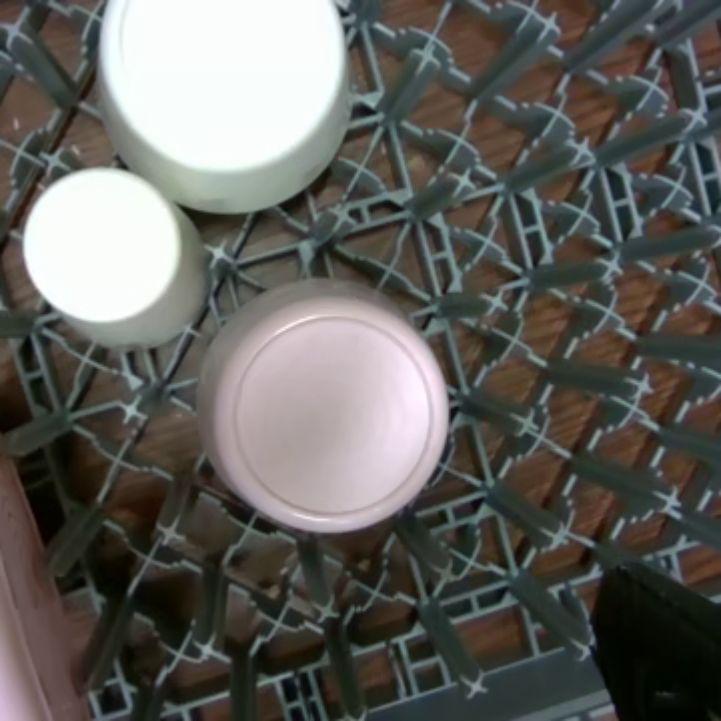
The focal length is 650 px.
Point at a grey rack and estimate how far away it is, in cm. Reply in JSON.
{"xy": [519, 237], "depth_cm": 34.5}
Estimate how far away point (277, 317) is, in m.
0.265
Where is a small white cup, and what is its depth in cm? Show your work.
Position in the image: (221, 69)
Endpoints: (105, 106), (349, 106)
Apparent span = 349 - 105 = 244 px
Real span ≈ 10.0 cm
Distance from the camera = focal length · real span / apparent span = 650 · 10.0 / 244 = 26.6 cm
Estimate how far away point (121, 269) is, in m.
0.238
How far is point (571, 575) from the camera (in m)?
0.363
